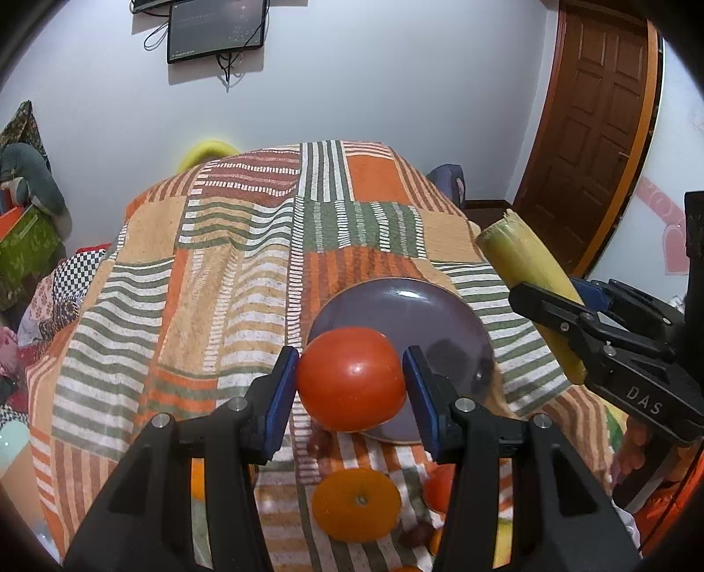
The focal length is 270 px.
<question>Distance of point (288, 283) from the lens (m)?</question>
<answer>0.332</answer>
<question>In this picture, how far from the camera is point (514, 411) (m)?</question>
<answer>0.229</answer>
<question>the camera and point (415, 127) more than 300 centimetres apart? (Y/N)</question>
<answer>N</answer>
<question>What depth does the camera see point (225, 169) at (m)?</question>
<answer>0.442</answer>
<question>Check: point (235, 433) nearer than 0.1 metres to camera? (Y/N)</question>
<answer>Y</answer>
